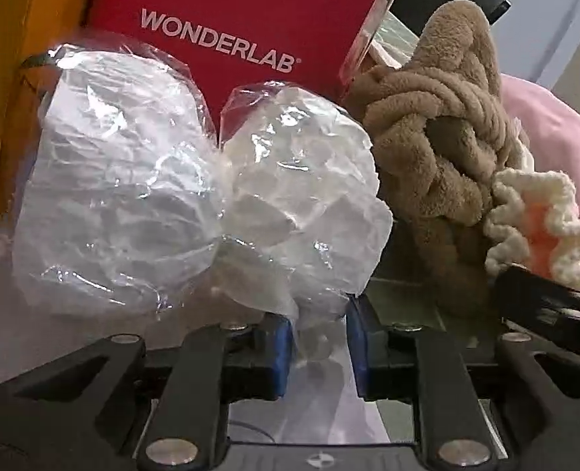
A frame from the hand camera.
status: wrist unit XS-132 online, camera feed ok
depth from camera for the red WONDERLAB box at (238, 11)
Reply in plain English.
Looks like 6.9 in.
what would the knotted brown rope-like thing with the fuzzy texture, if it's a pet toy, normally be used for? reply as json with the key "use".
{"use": "chewing and playing tug with a pet"}
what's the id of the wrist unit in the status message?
XS-132
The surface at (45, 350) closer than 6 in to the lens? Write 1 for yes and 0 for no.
1
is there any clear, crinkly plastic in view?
yes, there is
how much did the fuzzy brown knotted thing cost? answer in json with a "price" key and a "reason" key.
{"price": null, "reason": "can't tell the price from the photo"}
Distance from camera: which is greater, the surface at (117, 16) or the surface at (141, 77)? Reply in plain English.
The surface at (117, 16).
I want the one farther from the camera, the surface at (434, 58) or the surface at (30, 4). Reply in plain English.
My answer is the surface at (434, 58).
